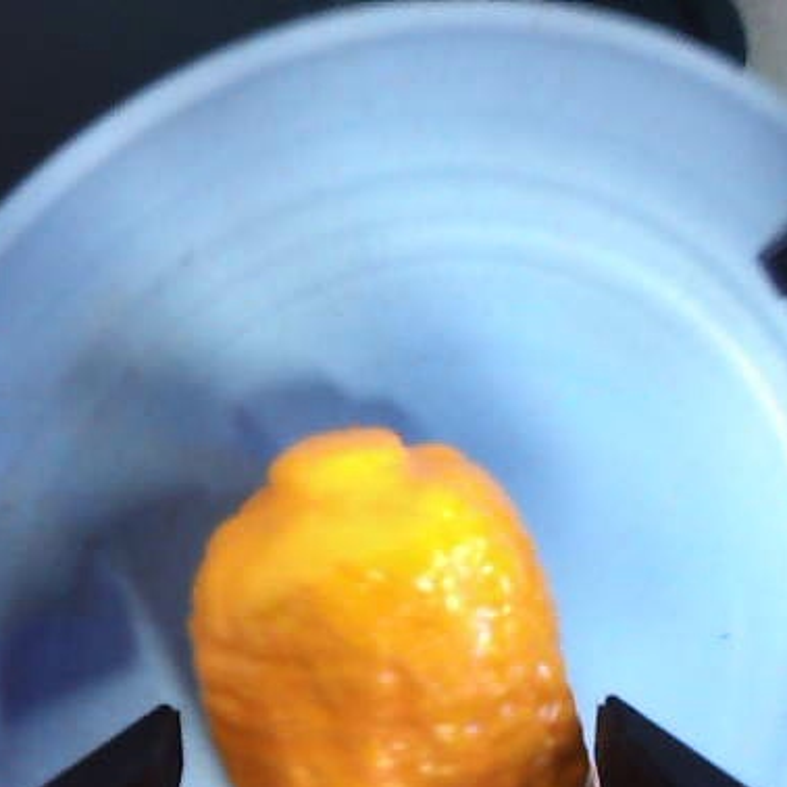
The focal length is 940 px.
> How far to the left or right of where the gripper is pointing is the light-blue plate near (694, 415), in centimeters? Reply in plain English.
Something like 5.9 cm to the right.
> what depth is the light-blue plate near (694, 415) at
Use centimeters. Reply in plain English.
I'd say 18.9 cm.
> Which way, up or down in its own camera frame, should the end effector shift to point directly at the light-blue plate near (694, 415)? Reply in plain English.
Up, toward the light-blue plate near (694, 415).
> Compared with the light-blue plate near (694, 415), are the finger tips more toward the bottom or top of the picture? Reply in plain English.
The finger tips are closer to the bottom edge than the light-blue plate near (694, 415).
